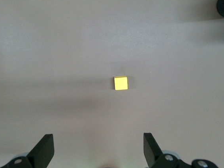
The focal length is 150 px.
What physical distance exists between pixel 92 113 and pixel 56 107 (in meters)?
0.162

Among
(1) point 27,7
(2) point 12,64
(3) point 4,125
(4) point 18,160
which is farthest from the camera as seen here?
(3) point 4,125

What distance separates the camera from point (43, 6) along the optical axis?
0.592m

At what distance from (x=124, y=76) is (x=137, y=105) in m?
0.144

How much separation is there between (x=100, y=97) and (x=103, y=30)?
0.915ft

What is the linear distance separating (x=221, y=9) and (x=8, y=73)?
0.891 meters

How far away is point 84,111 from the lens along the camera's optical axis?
0.677 m

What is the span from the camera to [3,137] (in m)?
0.705

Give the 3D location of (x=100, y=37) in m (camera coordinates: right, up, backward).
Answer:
(-0.045, 0.190, -0.615)

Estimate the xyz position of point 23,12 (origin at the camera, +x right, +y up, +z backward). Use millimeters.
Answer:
(-358, 288, -597)

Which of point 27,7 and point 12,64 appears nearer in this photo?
point 27,7

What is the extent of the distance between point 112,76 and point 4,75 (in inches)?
18.41

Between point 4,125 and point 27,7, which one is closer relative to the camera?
point 27,7

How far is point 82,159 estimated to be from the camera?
0.724 metres

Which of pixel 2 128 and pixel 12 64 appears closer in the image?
pixel 12 64

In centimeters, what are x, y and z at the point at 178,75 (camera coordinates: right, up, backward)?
(27.8, 3.4, -64.4)

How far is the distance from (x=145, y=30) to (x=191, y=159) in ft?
2.058

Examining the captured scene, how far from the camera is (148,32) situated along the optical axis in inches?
24.05

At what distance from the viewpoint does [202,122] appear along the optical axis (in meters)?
0.685

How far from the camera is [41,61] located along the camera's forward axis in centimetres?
63.5

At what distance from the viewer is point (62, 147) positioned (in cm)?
71.2

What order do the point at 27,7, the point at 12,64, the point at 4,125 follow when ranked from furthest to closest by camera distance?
the point at 4,125 → the point at 12,64 → the point at 27,7

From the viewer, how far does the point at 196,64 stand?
2.084 ft
